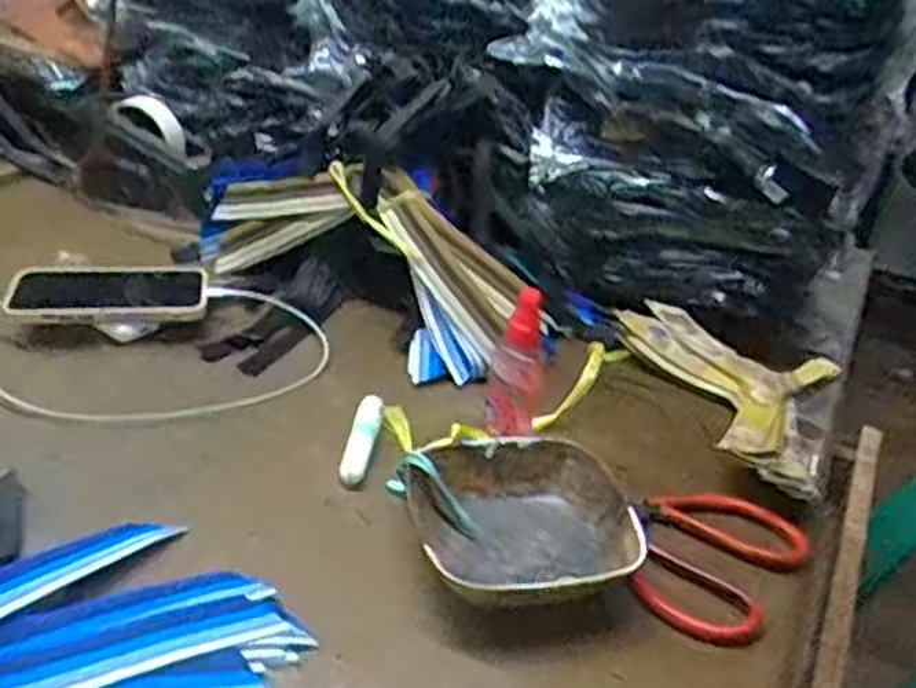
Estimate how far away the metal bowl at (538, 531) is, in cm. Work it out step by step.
Edges: (411, 520), (641, 520)
Real span ≈ 14.0 cm
Span in pixels = 641 - 411 = 230 px
Focal length ≈ 930 px
Depth = focal length * real span / span in pixels = 930 * 14.0 / 230 = 56.6 cm
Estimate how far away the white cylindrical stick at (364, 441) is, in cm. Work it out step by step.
Edges: (376, 395), (346, 487)
Real span ≈ 6.7 cm
Span in pixels = sqrt((376 - 346)^2 + (487 - 395)^2) = 97 px
Depth = focal length * real span / span in pixels = 930 * 6.7 / 97 = 64.2 cm
